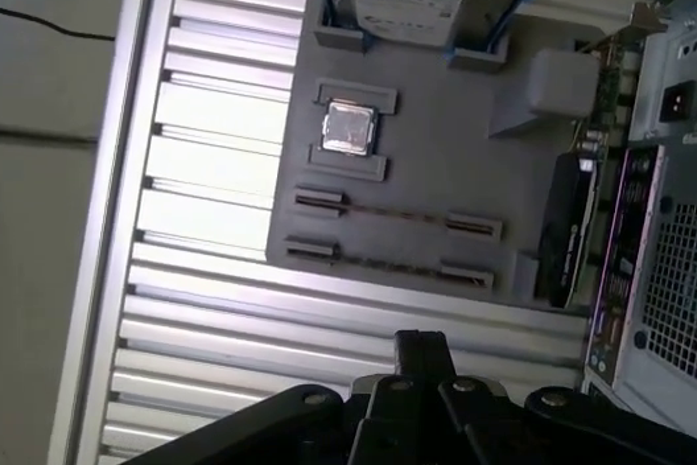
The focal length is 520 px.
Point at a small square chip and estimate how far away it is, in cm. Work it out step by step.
Pixel: (349, 124)
Opposite edges: (324, 123), (373, 133)
Apparent size = √((373 − 324)² + (133 − 123)²) = 50 px
Physical size ≈ 3.4 cm
Distance = focal length × physical size ÷ apparent size = 520 × 3.4 ÷ 50 = 35.4 cm
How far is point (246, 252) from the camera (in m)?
0.378
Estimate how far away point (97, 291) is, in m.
0.380
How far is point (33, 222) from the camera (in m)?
1.152
